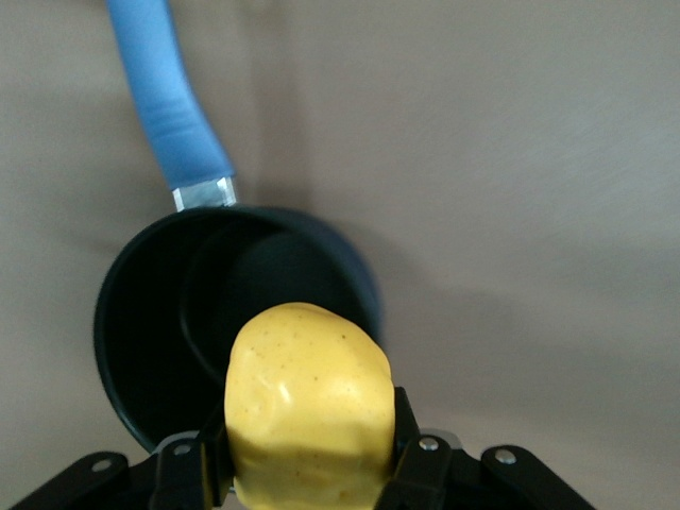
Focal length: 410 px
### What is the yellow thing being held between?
The yellow thing is held between the black jaws of the gripper.

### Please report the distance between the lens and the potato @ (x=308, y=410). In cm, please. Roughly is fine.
12 cm

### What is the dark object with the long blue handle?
It is a small cooking pot, like a saucepan.

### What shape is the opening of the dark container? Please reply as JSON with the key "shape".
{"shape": "round"}

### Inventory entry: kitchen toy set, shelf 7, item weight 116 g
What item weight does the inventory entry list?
The entry lists an item weight of 116 g.

